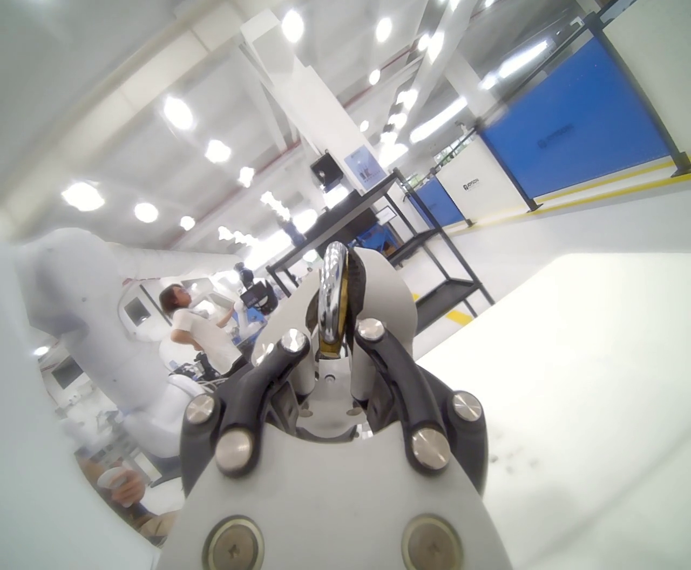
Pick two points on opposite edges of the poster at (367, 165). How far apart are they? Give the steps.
True span: about 29.2 cm
Edge pixels: (354, 175), (376, 160)
Apparent span = sqrt((376 - 354)^2 + (175 - 160)^2) = 27 px
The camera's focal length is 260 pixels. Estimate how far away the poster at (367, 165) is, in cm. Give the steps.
Depth = focal length * true span / apparent span = 260 * 29.2 / 27 = 281.2 cm
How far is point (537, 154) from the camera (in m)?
2.32
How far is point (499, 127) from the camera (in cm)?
246.1
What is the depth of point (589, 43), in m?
1.43
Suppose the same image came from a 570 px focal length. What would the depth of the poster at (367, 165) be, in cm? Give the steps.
Depth = focal length * true span / apparent span = 570 * 29.2 / 27 = 616.4 cm
